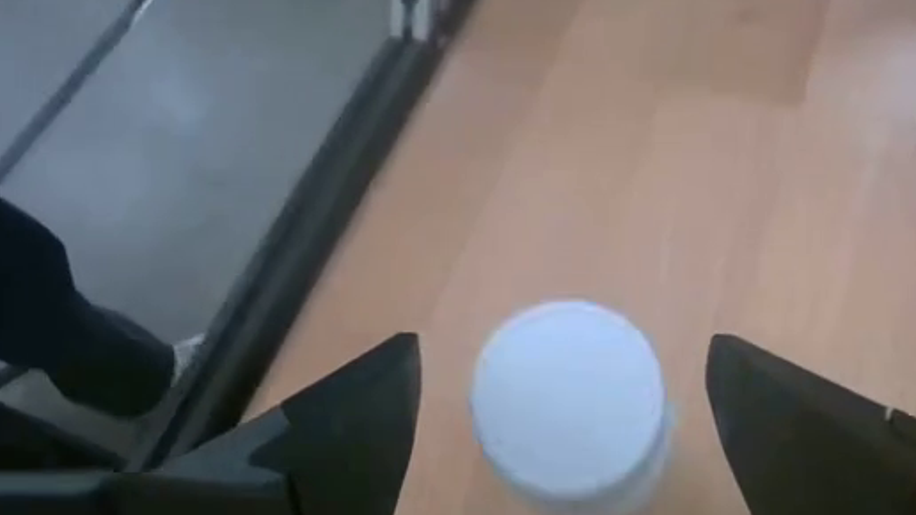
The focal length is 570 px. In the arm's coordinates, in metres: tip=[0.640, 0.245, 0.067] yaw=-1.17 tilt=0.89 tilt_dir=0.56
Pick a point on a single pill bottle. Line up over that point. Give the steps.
Single pill bottle: at (568, 402)
Spot straight below the gripper: (564, 373)
Gap right in the picture ~ 0.002 m
Gap up in the picture ~ -0.011 m
Picture right, in the arm's axes = (cos(yaw), sin(yaw)) = (cos(-1.17), sin(-1.17)) = (0.390, -0.921)
Picture up, in the arm's axes = (-sin(yaw), cos(yaw)) = (0.921, 0.390)
Move = gap right * picture right + gap up * picture up = 0.002 * (0.390, -0.921) + (-0.011) * (0.921, 0.390) = (-0.009, -0.006) m
Target = tip + move = (0.640, 0.245) + (-0.009, -0.006) = (0.631, 0.239) m
Length of the move = sqrt((-0.009)**2 + (-0.006)**2) = 0.011 m
Lined up already (within 0.02 m)? 0.011 < 0.02, so yes
